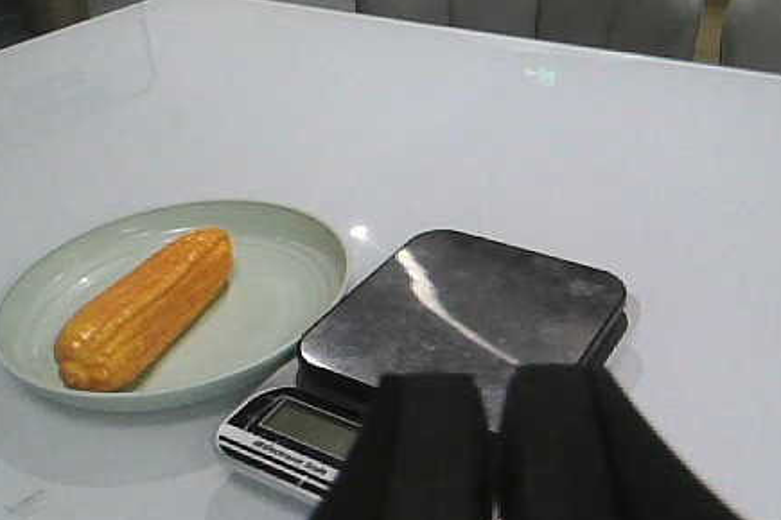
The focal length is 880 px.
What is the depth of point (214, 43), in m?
0.99
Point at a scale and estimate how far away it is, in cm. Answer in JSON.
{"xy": [460, 303], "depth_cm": 47.0}
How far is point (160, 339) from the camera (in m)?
0.48
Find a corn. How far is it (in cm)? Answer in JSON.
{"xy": [121, 332], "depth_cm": 45.5}
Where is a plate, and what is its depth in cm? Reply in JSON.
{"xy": [288, 278], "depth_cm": 55.2}
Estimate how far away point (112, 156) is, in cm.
73.7
